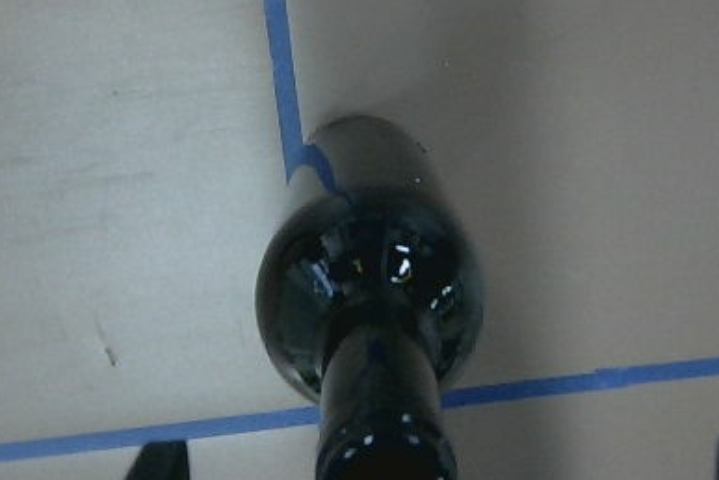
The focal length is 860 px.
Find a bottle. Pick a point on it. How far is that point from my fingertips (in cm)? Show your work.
Where the fingertips would meet: at (446, 457), depth ≈ 16.0 cm
Bottle: at (368, 289), depth ≈ 24.1 cm
Forward = object depth - fingertip depth = 24.1 - 16.0 = 8.1 cm
Right of the fingertips ≈ -1.6 cm
Down from the fingertips ≈ -1.8 cm
Distance = sqrt(forward^2 + right^2 + down^2) = sqrt(8.1^2 + (-1.6)^2 + (-1.8)^2) = 8.5 cm
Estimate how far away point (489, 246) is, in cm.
42.3
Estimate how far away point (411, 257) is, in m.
0.248
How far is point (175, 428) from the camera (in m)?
0.437
